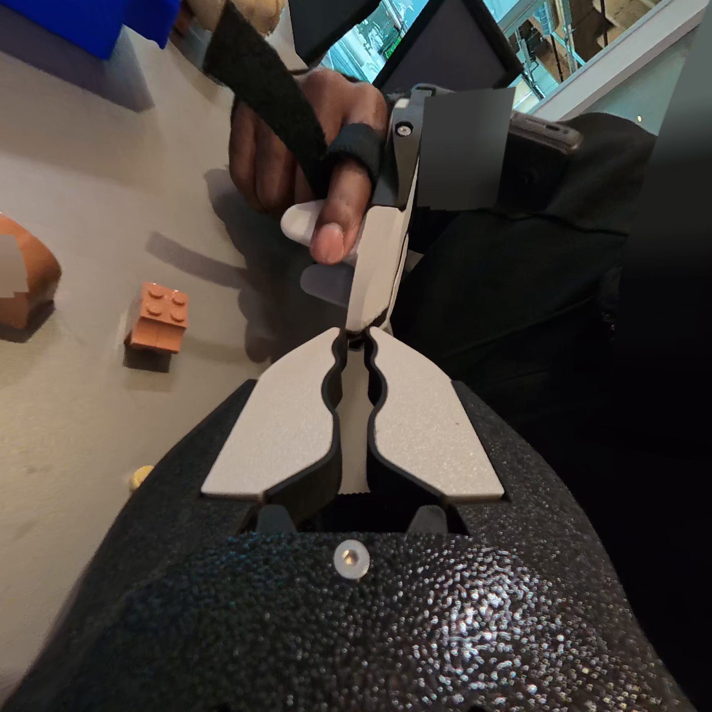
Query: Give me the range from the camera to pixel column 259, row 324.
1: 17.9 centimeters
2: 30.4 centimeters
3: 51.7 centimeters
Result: 1
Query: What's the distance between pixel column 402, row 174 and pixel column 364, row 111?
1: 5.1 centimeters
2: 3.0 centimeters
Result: 1
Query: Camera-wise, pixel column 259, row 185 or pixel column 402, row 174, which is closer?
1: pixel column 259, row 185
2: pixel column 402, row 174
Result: 2
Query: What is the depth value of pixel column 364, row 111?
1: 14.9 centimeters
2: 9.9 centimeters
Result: 1
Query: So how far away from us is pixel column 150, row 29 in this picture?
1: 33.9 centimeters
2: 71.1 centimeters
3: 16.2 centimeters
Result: 3
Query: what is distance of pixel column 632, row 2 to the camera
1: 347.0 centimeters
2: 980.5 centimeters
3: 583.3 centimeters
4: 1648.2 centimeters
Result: 1
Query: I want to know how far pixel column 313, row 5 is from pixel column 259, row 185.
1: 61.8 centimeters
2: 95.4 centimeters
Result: 2
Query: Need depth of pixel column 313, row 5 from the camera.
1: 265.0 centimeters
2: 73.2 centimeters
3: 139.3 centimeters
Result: 2
